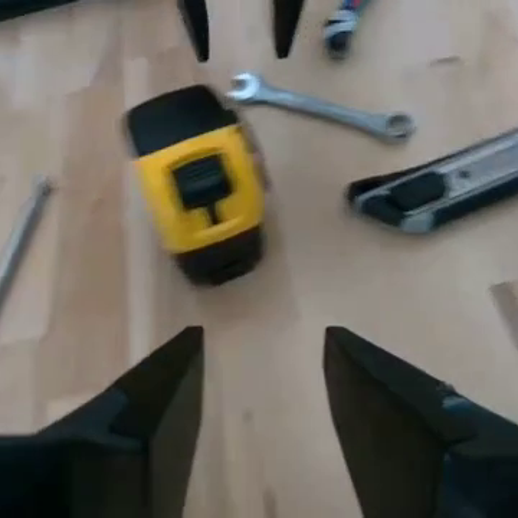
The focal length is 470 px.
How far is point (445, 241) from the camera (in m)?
0.234
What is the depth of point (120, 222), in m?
0.276
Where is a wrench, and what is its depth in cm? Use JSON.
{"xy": [320, 104], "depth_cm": 28.7}
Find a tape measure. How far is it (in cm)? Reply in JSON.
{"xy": [194, 184], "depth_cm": 19.2}
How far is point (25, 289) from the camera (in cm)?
26.6
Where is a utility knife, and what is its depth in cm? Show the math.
Position in the image: (498, 163)
Endpoints: (489, 138), (510, 196)
Apparent span = √((510 − 489)² + (196 − 138)²) = 62 px
True span ≈ 3.2 cm
Depth = focal length × true span / apparent span = 470 × 3.2 / 62 = 24.3 cm
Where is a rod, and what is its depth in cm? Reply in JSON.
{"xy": [3, 275], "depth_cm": 27.0}
